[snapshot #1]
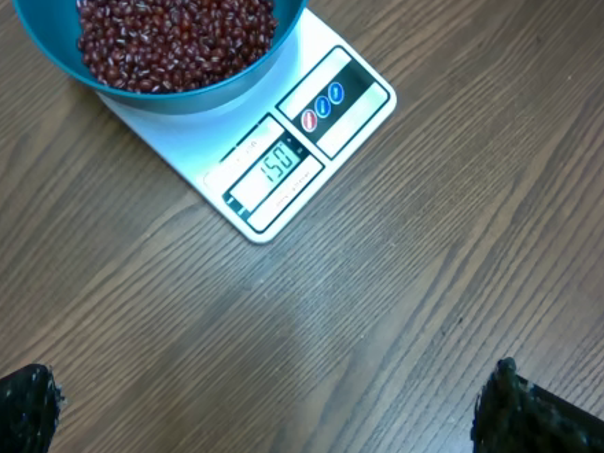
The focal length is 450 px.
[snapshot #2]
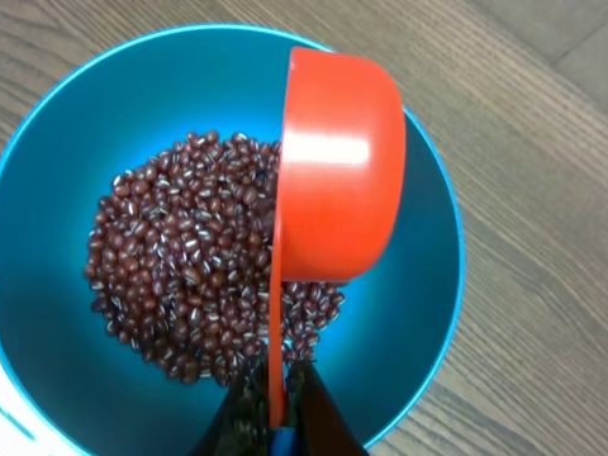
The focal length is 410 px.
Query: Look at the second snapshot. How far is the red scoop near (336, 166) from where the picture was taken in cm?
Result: 9.2cm.
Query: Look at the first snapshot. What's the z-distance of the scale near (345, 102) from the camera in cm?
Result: 32.5cm.
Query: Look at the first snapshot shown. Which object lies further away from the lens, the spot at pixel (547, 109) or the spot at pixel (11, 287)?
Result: The spot at pixel (547, 109).
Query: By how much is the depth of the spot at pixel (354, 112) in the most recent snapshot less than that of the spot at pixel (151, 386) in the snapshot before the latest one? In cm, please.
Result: 20.4cm.
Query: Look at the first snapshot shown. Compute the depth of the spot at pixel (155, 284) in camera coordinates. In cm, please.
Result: 30.9cm.
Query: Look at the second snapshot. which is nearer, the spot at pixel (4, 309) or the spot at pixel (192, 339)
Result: The spot at pixel (4, 309).
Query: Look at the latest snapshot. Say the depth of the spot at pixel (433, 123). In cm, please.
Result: 29.4cm.
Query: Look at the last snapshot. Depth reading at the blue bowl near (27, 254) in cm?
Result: 14.2cm.
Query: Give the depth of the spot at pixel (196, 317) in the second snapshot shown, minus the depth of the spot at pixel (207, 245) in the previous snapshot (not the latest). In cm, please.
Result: -14.1cm.
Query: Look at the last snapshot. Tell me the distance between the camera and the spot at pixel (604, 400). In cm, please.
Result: 26.8cm.
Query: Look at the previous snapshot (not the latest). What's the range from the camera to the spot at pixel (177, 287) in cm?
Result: 31.1cm.
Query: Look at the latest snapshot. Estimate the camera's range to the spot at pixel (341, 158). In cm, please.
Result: 9.2cm.
